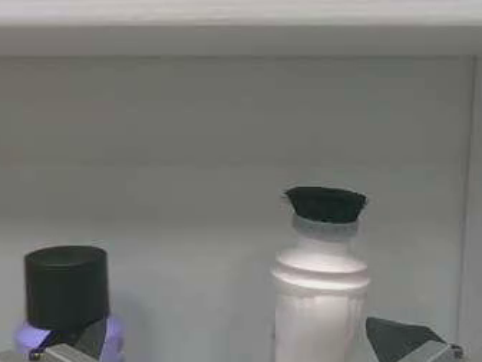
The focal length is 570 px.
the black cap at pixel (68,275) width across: 3.1 cm
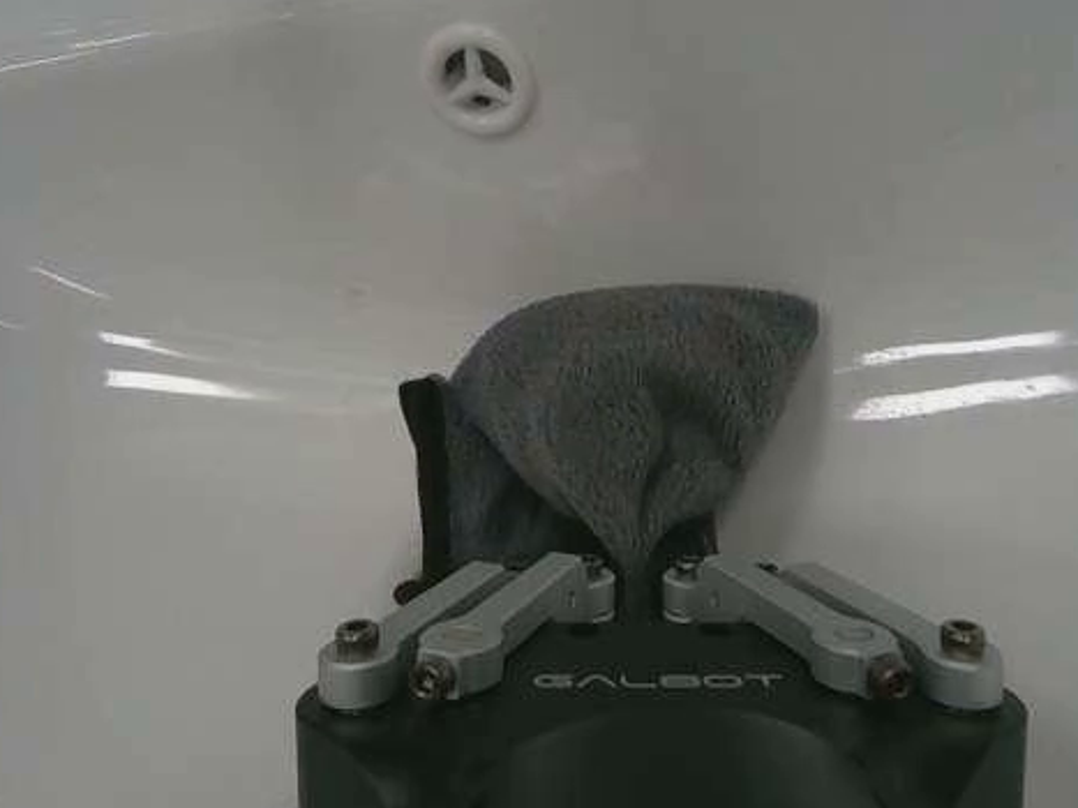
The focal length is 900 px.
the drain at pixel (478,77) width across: 2.7 cm
